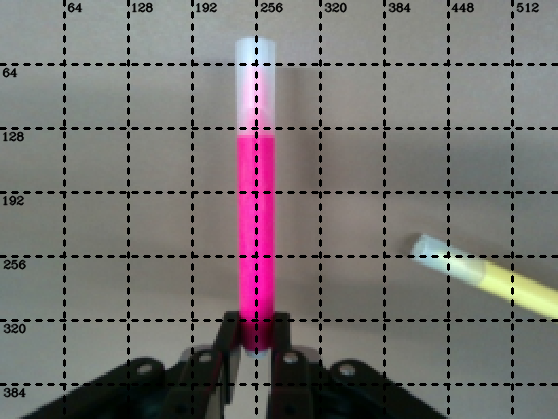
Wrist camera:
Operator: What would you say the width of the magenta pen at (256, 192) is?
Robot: about 0.6 in
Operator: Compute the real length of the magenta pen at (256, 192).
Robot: about 5.0 in
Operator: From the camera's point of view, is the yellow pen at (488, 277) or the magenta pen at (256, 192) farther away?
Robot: the yellow pen
